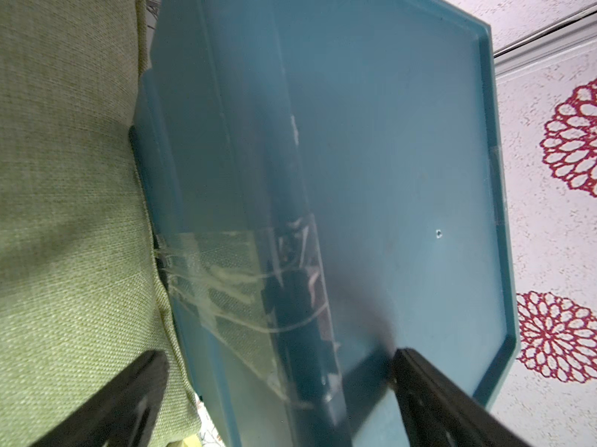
How far does the green cushion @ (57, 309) sit from the gripper fingertips?
11.0 cm
